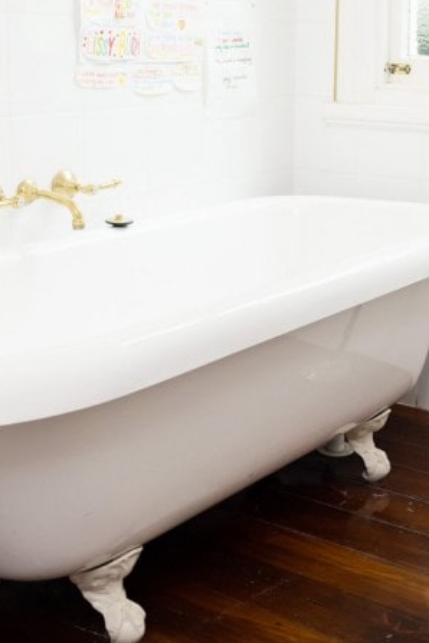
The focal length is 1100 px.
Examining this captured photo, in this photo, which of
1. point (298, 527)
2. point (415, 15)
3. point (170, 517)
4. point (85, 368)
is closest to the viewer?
point (85, 368)

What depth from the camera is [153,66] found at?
8.80 ft

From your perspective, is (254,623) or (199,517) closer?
(254,623)

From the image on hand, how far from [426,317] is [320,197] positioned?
1.75 feet

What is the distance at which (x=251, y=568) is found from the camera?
2230 millimetres

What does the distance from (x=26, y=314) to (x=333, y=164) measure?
122cm

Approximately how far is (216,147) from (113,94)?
45 cm

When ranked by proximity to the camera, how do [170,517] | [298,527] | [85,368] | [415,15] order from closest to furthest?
[85,368] < [170,517] < [298,527] < [415,15]

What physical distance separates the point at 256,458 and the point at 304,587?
260 millimetres

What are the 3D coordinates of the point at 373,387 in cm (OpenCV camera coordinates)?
(35, 14, 242)

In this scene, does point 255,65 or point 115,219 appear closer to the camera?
point 115,219

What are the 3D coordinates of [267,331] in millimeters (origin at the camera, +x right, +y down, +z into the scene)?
(88, 15, 1849)

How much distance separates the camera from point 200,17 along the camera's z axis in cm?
280

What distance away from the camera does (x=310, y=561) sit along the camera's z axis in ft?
7.40

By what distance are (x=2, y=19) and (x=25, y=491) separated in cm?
105

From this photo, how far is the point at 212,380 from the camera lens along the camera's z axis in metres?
1.92

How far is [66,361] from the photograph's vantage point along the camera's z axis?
1.54 metres

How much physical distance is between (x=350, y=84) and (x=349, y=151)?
7.7 inches

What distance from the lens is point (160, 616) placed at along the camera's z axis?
207 cm

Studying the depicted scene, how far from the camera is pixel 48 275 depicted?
232cm

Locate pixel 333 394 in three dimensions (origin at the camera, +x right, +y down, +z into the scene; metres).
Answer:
(0.24, 0.15, 2.28)

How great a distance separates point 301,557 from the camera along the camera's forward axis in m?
2.27
